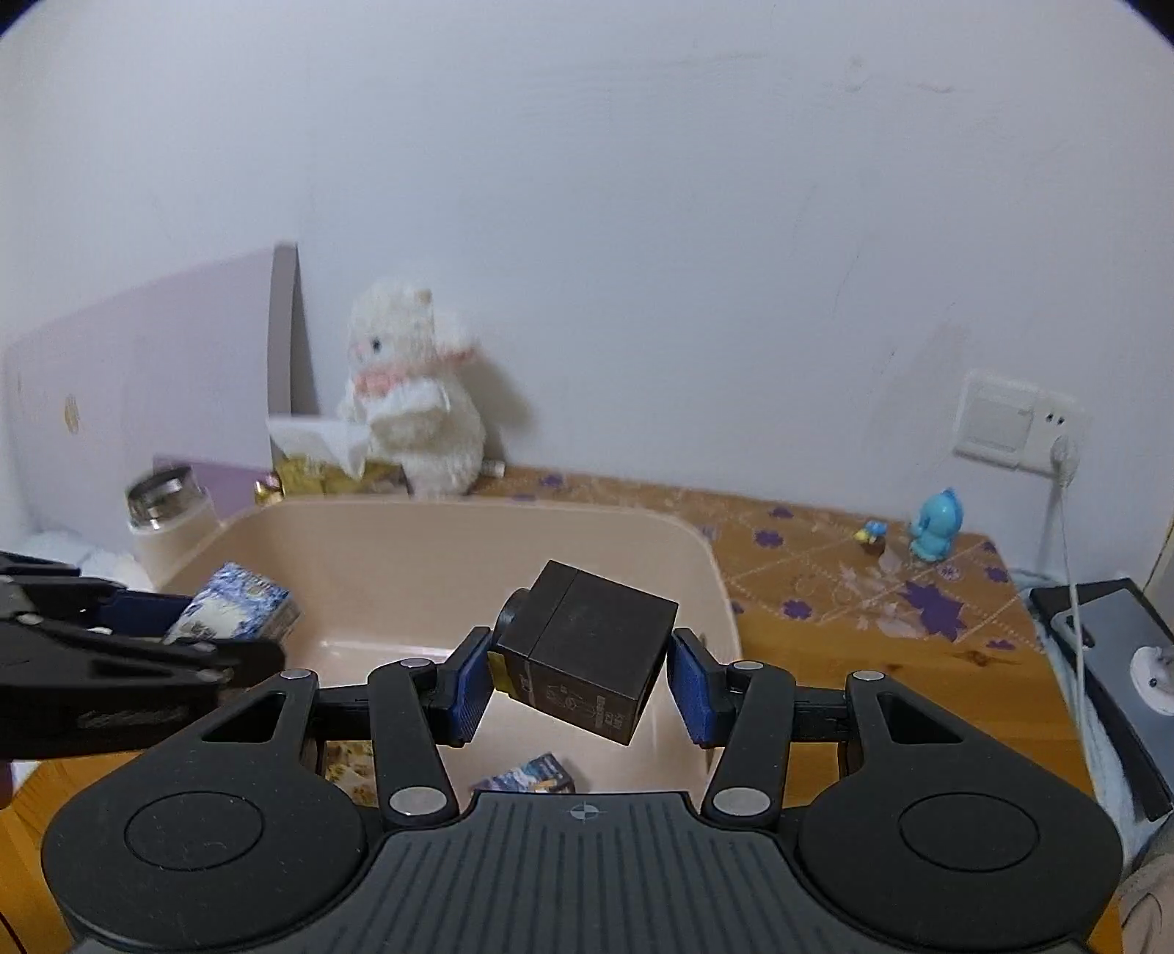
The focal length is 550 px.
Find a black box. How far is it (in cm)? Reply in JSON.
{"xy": [588, 654], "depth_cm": 11.5}
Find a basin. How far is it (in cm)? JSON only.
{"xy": [454, 513], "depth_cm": 31.0}
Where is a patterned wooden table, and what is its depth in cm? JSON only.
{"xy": [844, 573], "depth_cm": 43.3}
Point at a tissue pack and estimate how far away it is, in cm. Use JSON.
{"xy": [235, 609], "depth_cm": 17.8}
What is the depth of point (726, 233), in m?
0.435
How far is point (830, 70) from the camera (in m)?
0.326
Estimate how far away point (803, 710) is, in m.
0.085
